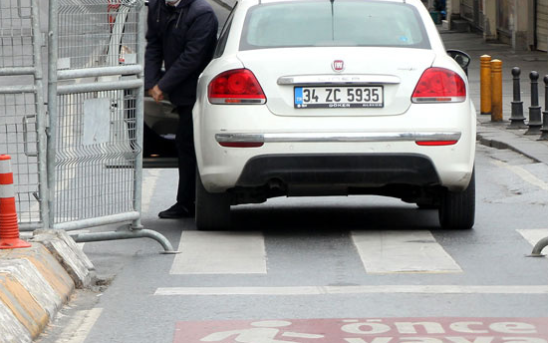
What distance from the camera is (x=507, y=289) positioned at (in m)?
9.43

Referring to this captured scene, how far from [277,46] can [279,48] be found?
74 millimetres

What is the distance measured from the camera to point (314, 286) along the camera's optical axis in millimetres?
9638

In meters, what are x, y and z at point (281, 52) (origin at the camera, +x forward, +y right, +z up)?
(11.27, 0.05, 0.77)

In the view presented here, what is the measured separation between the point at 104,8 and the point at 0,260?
7.59 feet

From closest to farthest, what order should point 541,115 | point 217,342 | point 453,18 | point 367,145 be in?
point 217,342
point 367,145
point 541,115
point 453,18

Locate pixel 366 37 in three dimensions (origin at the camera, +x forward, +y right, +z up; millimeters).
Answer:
(11580, 613, 891)

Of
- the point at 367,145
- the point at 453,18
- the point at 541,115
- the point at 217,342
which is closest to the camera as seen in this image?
the point at 217,342

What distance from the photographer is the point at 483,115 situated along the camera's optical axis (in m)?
23.4

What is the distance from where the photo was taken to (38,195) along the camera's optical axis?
10.4 meters

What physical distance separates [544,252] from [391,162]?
113 centimetres

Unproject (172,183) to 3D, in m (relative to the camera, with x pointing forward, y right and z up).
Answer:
(16.45, -0.95, -0.12)

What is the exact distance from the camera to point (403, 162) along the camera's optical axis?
36.1ft

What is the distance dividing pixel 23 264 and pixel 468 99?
3.59 meters

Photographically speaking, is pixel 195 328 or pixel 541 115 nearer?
pixel 195 328

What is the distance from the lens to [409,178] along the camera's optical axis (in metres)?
11.1

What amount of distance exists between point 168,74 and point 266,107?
133 centimetres

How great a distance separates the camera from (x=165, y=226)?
1259 centimetres

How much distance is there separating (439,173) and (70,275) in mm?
2622

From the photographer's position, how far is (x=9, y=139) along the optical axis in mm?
10418

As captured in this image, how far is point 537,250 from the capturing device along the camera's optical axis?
35.5 feet

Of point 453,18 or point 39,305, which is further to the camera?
point 453,18
